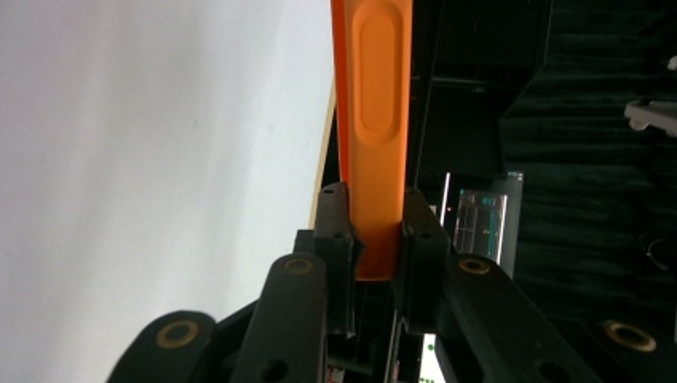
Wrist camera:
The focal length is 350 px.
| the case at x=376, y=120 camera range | 7.6 cm |
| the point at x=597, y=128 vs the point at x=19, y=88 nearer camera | The point at x=19, y=88 |
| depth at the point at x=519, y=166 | 204.1 cm |
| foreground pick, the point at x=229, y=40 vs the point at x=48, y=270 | The point at x=48, y=270 |
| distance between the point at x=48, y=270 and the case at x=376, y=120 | 13.2 cm |
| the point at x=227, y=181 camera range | 23.4 cm |
